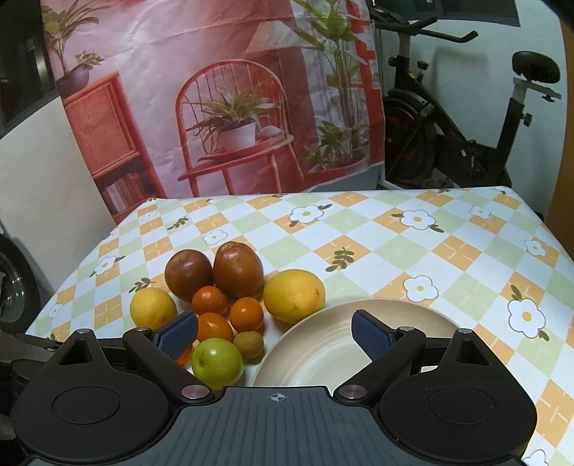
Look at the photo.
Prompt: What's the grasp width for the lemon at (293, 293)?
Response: 59 mm

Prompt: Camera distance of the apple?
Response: 211 mm

